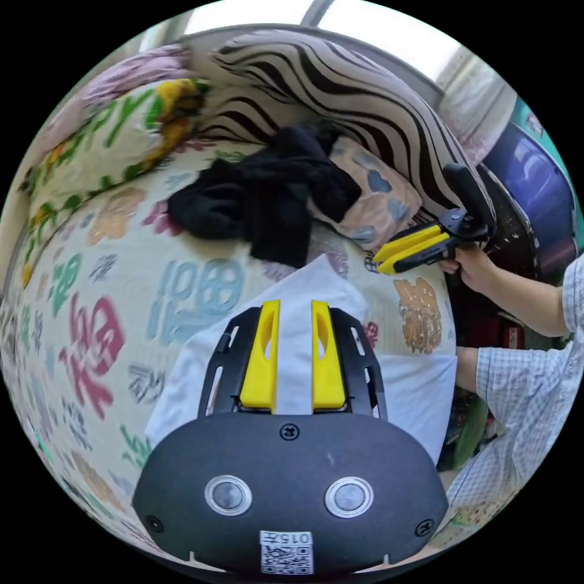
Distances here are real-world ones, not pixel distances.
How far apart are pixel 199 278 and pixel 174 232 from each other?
0.123 m

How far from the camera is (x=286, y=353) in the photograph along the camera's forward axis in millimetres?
249

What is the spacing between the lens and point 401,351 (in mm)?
304

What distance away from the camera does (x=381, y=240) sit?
1.100 ft

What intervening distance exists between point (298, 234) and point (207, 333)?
23.1 centimetres

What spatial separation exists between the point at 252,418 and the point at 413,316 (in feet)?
1.368

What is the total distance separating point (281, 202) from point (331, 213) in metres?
0.096

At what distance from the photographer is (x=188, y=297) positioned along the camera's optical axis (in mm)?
241

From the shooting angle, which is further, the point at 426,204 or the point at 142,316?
the point at 426,204

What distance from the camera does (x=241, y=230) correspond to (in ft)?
0.870

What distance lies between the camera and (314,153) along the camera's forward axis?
8.43 inches

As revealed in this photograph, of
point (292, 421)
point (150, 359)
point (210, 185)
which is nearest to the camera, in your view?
point (292, 421)

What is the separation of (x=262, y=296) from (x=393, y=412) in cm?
32.8

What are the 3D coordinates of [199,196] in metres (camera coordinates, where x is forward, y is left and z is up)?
(0.256, 0.174, 0.188)

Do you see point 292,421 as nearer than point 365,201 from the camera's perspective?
Yes

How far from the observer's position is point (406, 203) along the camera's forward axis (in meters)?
0.305

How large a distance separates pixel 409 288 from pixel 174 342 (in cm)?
49.8

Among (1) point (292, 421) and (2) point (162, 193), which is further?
(2) point (162, 193)

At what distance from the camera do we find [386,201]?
29.9 centimetres

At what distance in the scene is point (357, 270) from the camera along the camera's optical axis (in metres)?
0.342

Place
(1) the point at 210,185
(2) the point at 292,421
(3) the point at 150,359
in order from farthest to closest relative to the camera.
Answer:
(1) the point at 210,185, (3) the point at 150,359, (2) the point at 292,421

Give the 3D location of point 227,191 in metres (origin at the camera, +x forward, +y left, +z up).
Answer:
(0.264, 0.122, 0.196)

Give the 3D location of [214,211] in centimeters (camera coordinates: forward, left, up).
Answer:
(24.3, 13.0, 14.3)
